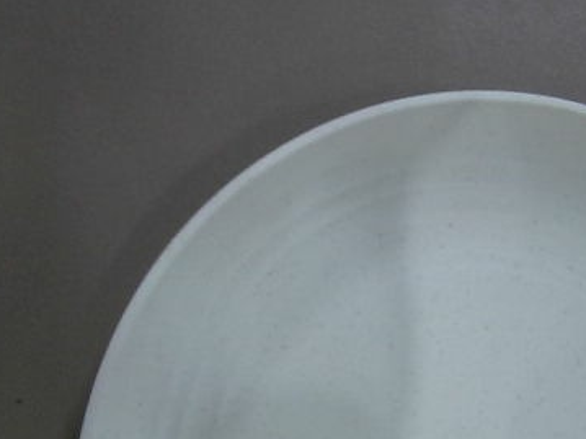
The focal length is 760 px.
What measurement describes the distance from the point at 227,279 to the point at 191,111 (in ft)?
0.18

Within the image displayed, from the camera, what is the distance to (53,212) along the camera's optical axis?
0.21 metres

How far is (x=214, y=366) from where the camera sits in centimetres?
19.0

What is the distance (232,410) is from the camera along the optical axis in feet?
0.63

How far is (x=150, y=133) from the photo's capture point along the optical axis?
0.704ft

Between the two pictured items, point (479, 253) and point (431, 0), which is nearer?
point (479, 253)

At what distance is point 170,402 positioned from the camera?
0.18m

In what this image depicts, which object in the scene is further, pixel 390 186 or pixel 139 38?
pixel 139 38

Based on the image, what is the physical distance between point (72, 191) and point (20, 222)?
0.01 metres

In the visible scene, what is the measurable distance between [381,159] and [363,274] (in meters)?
0.03

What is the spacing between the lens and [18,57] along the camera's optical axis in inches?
8.58

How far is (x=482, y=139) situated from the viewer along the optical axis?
0.648 ft

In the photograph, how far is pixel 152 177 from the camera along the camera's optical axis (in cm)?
21.2

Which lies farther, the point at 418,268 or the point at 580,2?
the point at 580,2

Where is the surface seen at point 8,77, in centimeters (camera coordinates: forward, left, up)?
(21.6, 7.6, 3.8)

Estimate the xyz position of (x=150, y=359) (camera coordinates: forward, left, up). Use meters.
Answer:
(0.179, 0.033, -0.033)

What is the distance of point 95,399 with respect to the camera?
0.558 feet

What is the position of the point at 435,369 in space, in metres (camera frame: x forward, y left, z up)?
(0.199, -0.038, -0.040)

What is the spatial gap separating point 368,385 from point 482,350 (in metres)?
0.03

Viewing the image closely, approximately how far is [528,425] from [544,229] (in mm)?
54

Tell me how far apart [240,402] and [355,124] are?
7.6cm
